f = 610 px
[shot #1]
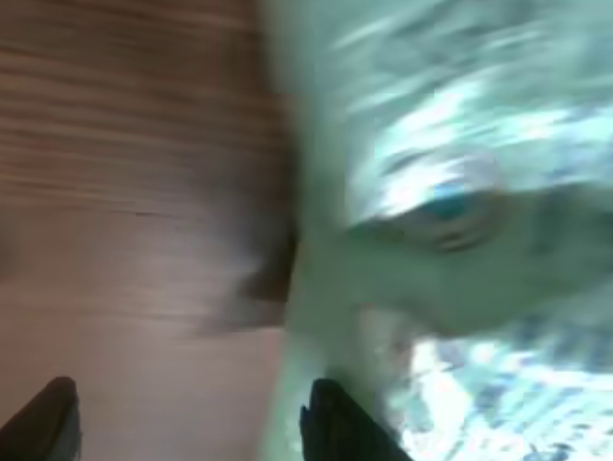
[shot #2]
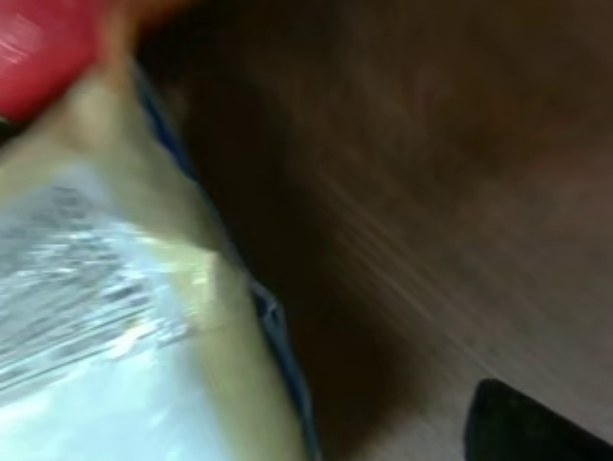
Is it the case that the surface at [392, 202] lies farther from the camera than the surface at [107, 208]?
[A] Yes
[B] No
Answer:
A
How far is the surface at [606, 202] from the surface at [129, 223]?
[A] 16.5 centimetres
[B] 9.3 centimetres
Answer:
B
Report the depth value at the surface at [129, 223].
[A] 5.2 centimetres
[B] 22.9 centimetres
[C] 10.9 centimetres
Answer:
C
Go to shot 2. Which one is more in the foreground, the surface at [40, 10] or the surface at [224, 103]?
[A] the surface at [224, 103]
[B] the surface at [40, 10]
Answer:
B
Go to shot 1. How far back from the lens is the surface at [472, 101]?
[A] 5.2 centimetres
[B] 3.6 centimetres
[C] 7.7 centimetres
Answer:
C
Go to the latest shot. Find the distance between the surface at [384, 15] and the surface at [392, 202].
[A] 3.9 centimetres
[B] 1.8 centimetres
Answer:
A
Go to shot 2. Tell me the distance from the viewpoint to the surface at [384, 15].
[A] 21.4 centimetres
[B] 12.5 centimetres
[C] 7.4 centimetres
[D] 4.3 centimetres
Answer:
B
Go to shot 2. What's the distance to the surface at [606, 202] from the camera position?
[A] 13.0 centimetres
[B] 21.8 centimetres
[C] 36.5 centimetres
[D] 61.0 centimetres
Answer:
A
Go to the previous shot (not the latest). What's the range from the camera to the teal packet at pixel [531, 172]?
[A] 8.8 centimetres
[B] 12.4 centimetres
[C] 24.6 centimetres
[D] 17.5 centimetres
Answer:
A
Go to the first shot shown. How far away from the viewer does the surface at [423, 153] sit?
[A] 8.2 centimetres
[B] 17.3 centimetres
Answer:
A
